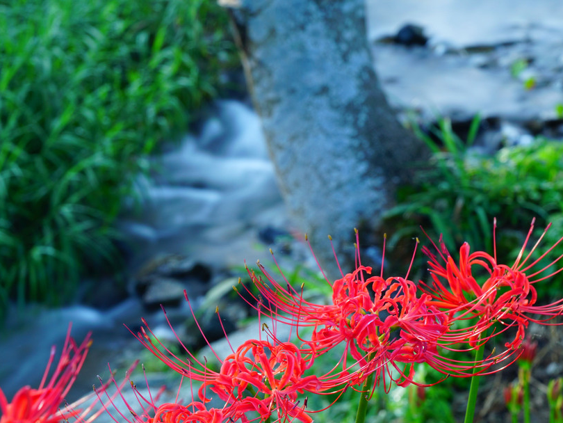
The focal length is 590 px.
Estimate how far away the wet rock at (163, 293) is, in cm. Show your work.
Edge pixels: (141, 296), (184, 296)
True size: about 32.9 cm
Size in pixels = 184 - 141 = 43 px
Distance from the camera = focal length * true size / size in pixels = 590 * 32.9 / 43 = 451.4 cm
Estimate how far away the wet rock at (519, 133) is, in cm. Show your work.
Edge pixels: (501, 136), (533, 137)
True size: about 27.1 cm
Size in pixels = sqrt((533 - 501)^2 + (137 - 136)^2) = 32 px
Distance from the camera = focal length * true size / size in pixels = 590 * 27.1 / 32 = 499.7 cm
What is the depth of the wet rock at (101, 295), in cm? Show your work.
Edge pixels: (81, 295), (128, 295)
True size: about 37.1 cm
Size in pixels = 128 - 81 = 47 px
Distance from the camera = focal length * true size / size in pixels = 590 * 37.1 / 47 = 465.7 cm
